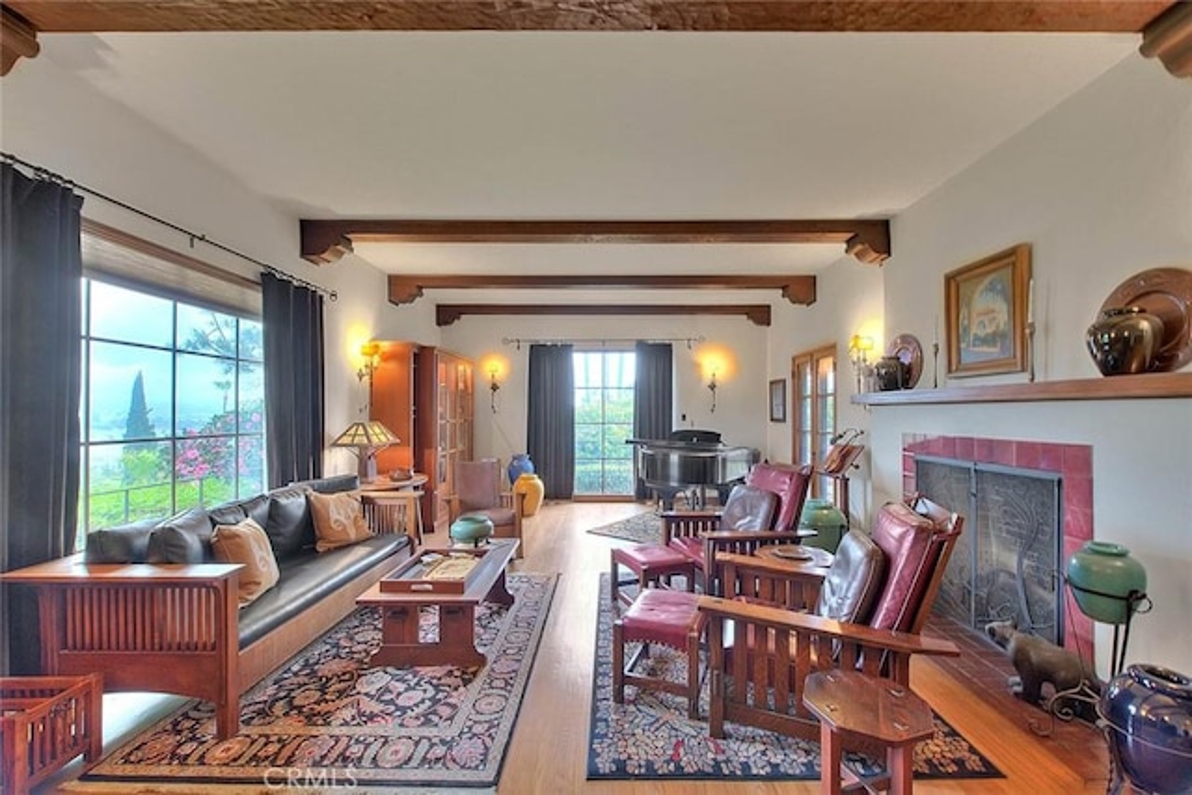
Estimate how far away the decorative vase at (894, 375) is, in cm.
396.3
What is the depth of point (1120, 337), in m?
2.109
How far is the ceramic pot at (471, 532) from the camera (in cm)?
377.1
